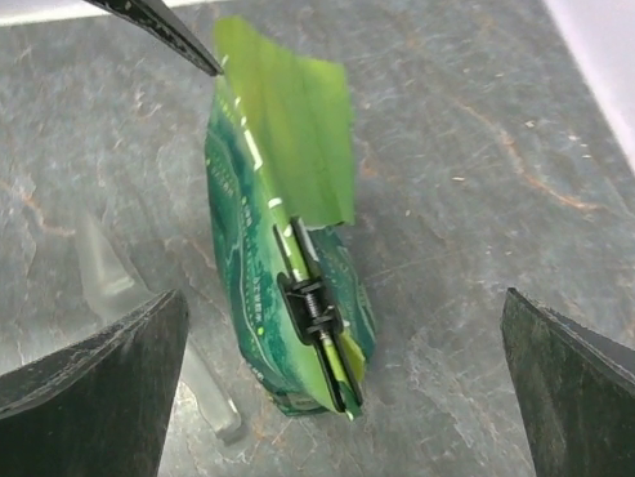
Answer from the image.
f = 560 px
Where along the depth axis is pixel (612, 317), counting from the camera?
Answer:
472 mm or so.
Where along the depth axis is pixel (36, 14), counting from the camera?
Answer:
648 mm or so.
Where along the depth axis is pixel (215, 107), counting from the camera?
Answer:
368 mm or so.
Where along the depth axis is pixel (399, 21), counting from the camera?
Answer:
635 mm or so.
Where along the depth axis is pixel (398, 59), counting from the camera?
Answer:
607 mm or so.
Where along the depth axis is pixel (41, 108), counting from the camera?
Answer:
571 mm or so.
